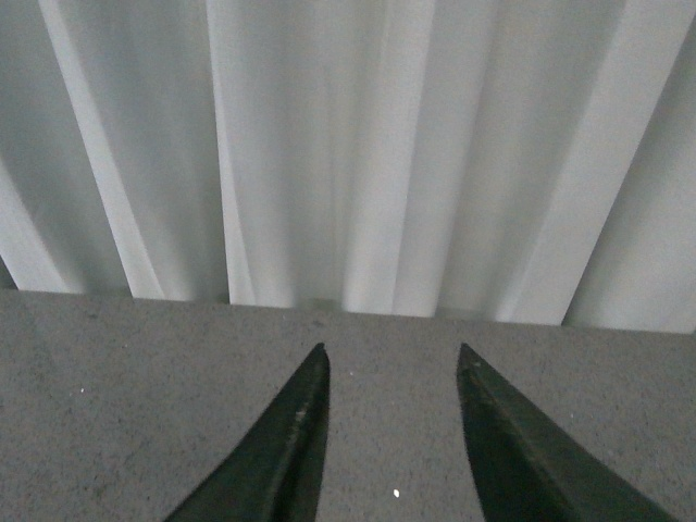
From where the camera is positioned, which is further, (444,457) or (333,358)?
(333,358)

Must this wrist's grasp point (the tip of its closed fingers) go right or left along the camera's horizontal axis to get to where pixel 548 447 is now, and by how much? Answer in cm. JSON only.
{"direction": "right", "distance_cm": 2.2}

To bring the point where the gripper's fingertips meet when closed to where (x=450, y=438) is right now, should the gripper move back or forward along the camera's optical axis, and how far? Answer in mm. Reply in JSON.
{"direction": "forward", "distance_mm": 312}

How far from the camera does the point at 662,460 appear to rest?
1.308 feet

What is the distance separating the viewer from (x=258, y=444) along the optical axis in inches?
2.67

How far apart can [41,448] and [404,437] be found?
1.105 feet

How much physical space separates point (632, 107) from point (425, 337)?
0.318 meters

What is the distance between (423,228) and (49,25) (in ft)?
1.312

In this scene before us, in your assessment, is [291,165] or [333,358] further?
[333,358]

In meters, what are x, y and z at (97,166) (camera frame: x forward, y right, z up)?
(0.456, -0.265, 0.106)

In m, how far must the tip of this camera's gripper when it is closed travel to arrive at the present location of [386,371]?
0.399

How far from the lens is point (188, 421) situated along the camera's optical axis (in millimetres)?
424

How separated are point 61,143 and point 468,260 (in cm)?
48.8

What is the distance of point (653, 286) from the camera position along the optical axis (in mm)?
502

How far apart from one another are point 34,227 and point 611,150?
0.641m

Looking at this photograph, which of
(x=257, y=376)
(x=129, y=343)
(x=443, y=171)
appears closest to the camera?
(x=443, y=171)

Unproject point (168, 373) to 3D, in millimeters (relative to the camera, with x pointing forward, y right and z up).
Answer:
(477, -198, -117)

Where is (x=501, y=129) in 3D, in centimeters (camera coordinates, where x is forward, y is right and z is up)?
(43.2, 15.5, 13.7)

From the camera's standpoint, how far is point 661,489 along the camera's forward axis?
375mm

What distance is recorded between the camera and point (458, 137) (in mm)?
425

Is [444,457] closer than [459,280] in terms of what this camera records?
Yes

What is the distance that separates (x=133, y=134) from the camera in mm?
443

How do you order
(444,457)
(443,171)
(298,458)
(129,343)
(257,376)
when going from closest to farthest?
(298,458) → (444,457) → (443,171) → (257,376) → (129,343)

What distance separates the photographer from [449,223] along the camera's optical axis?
487mm

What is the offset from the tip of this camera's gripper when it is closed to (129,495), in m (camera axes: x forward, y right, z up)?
(0.258, -0.191, -0.169)

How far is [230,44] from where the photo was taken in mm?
372

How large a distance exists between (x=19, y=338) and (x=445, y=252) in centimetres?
52.4
